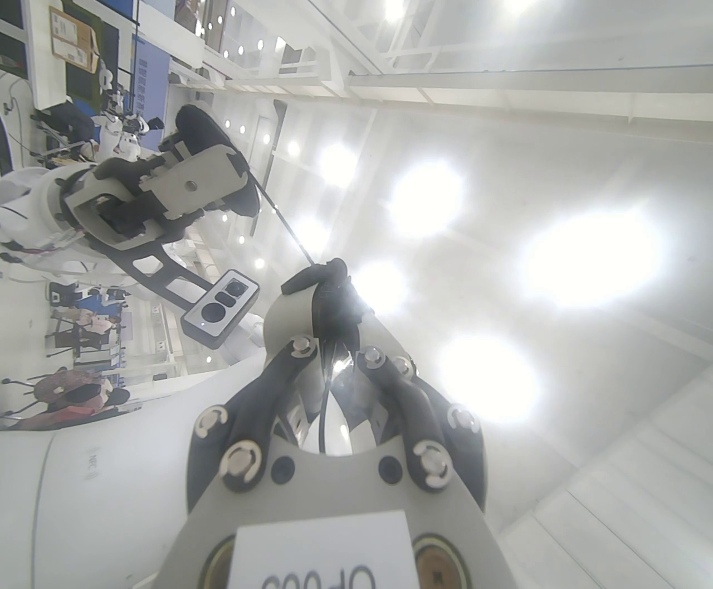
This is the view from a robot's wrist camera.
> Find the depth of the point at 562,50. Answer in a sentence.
It's roughly 3.01 metres from the lens.
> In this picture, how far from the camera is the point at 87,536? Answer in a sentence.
I'd estimate 0.27 metres.
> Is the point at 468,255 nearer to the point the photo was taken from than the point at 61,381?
no
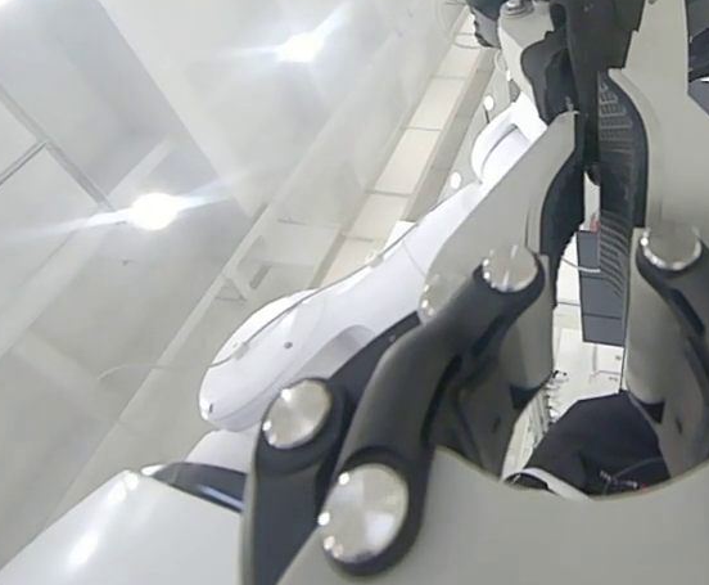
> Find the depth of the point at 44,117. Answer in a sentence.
It's roughly 4.14 metres from the lens.
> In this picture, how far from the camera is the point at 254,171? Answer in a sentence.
I'd estimate 5.18 metres.
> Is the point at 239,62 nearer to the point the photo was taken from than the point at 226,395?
no
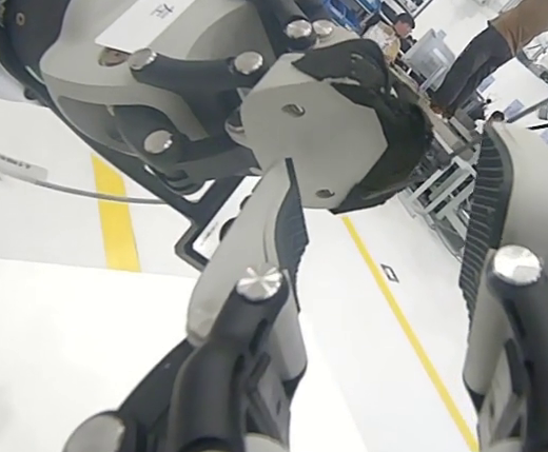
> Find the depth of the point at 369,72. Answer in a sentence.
It's roughly 0.11 metres from the lens.
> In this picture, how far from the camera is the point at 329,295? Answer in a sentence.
I'd estimate 2.19 metres.
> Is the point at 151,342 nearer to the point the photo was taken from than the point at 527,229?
no
